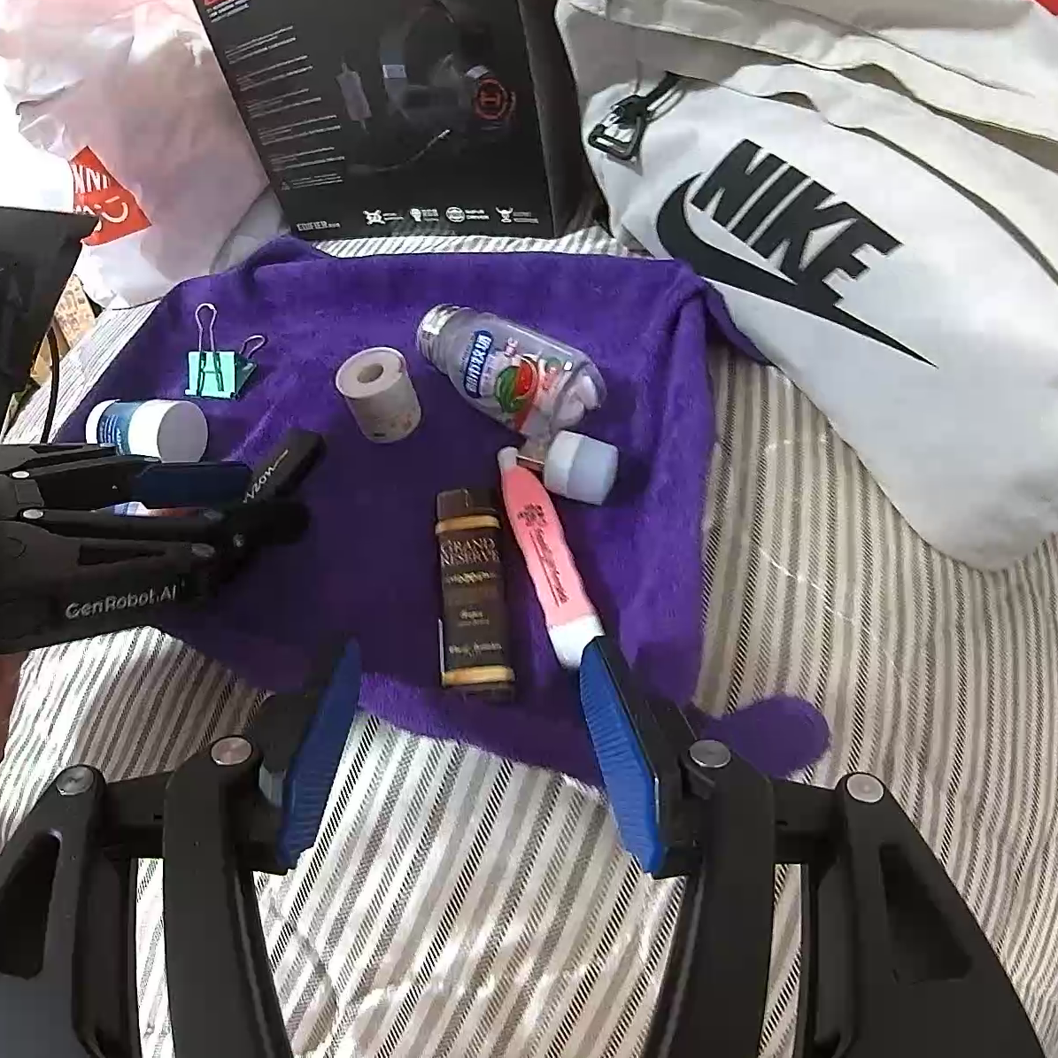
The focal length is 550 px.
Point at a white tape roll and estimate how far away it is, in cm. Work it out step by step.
Location: (373, 380)
Opposite edges: (363, 351), (392, 441)
Size in pixels = sqrt((392 - 363)^2 + (441 - 351)^2) = 95 px
True size ≈ 4.1 cm
Distance = focal length * true size / size in pixels = 550 * 4.1 / 95 = 23.7 cm
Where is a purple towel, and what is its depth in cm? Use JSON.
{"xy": [363, 576], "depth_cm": 20.0}
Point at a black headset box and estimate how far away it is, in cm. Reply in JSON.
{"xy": [388, 49], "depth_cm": 22.4}
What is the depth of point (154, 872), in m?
0.147
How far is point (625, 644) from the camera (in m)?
0.154
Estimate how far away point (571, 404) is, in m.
0.200
